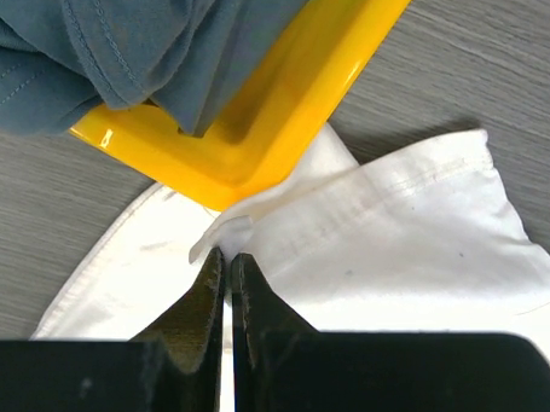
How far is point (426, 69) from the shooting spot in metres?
0.219

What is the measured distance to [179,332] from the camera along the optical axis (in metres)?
0.080

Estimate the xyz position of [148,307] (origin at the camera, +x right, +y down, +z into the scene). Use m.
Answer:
(-0.073, 0.058, 0.268)

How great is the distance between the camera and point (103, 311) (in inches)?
10.53

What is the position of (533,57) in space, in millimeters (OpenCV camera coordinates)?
(117, -67, 220)

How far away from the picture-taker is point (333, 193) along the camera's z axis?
0.762ft

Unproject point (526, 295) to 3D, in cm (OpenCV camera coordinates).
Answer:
(13.5, 4.8, 26.3)

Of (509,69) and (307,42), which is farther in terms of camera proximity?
(509,69)

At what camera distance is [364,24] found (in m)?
0.148

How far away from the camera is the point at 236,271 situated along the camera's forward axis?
0.122 metres

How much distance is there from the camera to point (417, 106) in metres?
0.227

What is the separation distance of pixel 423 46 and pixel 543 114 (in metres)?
0.069

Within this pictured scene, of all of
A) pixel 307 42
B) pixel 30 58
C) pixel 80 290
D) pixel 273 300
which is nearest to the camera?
pixel 273 300

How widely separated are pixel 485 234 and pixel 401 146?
0.218 feet

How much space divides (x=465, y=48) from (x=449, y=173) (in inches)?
2.31

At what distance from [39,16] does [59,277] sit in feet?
0.524

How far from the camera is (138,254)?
252 millimetres

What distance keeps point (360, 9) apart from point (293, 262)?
125mm

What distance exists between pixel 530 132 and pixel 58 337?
0.906 feet

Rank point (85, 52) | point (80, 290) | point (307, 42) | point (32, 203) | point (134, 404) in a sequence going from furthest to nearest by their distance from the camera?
point (80, 290) → point (32, 203) → point (307, 42) → point (85, 52) → point (134, 404)

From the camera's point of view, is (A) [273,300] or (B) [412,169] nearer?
(A) [273,300]

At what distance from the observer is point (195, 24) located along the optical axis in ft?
0.452

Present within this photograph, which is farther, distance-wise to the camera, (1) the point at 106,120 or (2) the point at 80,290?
(2) the point at 80,290
